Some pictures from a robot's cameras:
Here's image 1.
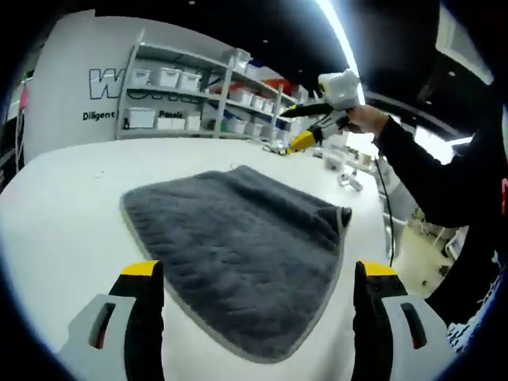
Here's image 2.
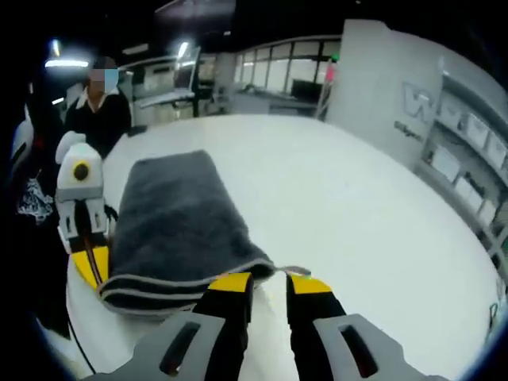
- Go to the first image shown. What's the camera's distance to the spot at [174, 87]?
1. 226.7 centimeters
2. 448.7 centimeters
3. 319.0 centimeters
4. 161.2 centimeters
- 4
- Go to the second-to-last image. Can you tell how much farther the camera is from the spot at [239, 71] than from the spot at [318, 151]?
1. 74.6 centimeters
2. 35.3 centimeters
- 1
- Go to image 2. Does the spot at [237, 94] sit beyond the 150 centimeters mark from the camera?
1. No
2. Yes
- 2
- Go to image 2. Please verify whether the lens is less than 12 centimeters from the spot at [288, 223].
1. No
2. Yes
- 1
